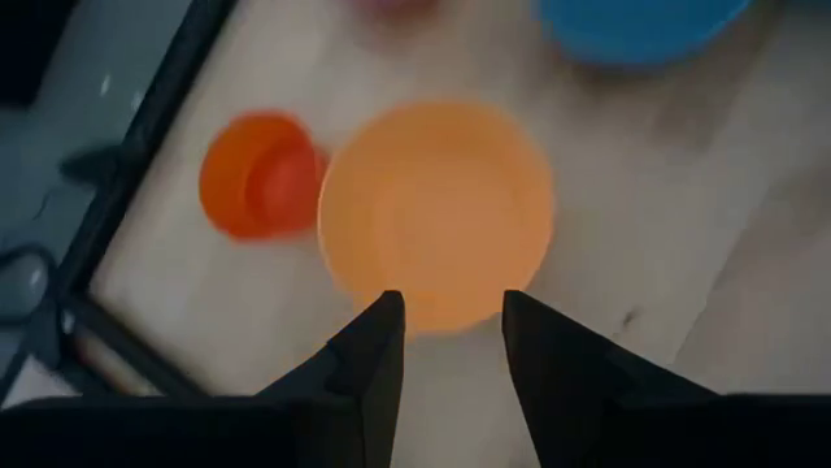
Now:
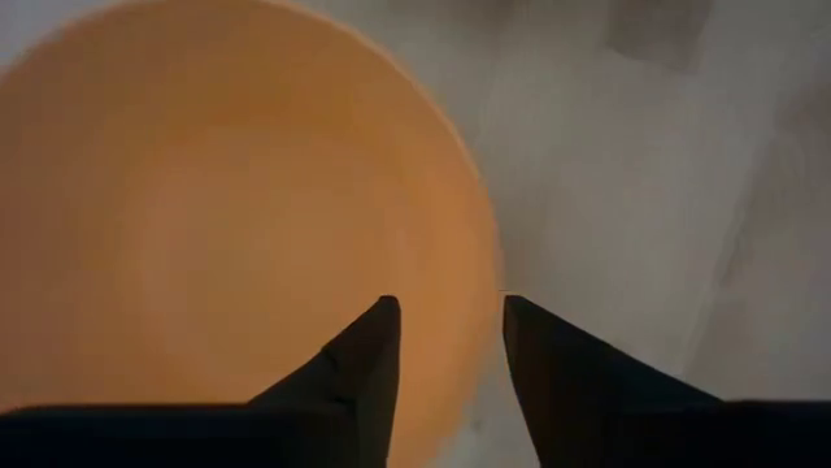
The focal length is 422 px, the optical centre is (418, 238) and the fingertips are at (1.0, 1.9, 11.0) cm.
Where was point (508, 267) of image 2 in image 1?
[561, 254]
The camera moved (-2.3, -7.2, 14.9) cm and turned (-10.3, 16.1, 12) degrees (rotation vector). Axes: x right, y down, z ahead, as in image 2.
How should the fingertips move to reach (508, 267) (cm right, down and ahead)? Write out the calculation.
Match in image 1: (561, 254)
Lens distortion: small
With the camera's turn undone = (561, 254) rotated by (10.3, -16.1, -12) degrees = (431, 162)
Parallax in y = 162 − 267 = -105 px
Pixels from centre = 162 − 238 = -76 px
Depth = (focal length × move down − pixels from centre × move ahead) ÷ parallax = (422 × (-7.2) − (-76) × 14.9) ÷ (-105) = (-3038.4 − (-1132.4)) ÷ (-105) = -1906 ÷ (-105) = 18.2 cm
Right of the camera = (x − centre x) × depth ÷ focal length = (508 − 418) × 18.2 ÷ 422 = 3.9 cm
Down from the camera = (y − centre y) × depth ÷ focal length = (267 − 238) × 18.2 ÷ 422 = 1.3 cm
From the fingertips = (right, down, depth) − fingertips = (3.9, 1.3, 18.2) − (1.0, 1.9, 11.0) = (2.9, -0.6, 7.2) cm
Between the fingers? no
